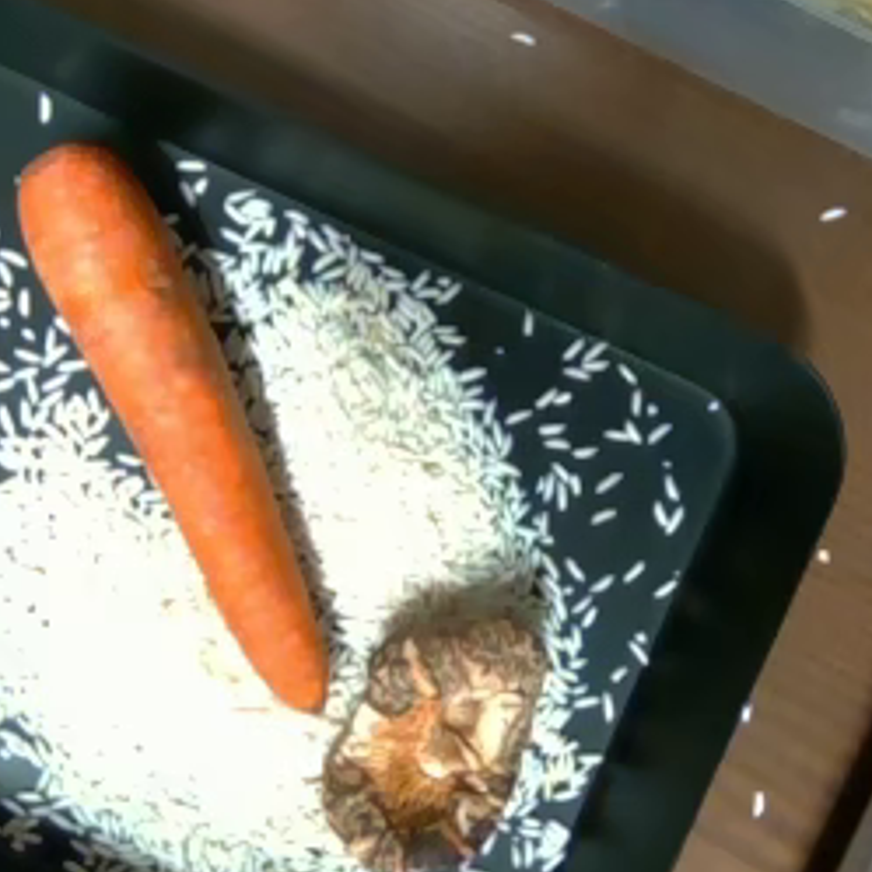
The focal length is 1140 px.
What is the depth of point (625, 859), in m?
0.261
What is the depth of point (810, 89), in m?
0.269
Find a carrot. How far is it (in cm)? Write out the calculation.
Position in the image: (96, 232)
Opposite edges: (53, 153), (325, 698)
Apparent size = √((325 − 53)² + (698 − 153)²) = 609 px
Real size ≈ 13.3 cm
Depth = focal length × real size ÷ apparent size = 1140 × 13.3 ÷ 609 = 24.9 cm
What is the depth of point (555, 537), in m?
0.275
